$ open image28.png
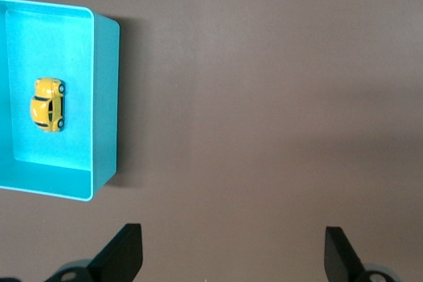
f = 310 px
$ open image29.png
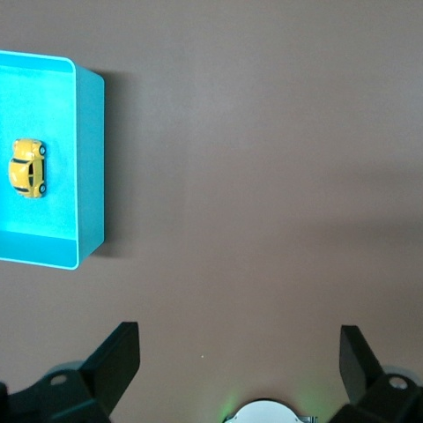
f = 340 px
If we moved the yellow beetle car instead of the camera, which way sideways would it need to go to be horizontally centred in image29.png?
right
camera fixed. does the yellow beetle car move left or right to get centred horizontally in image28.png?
right
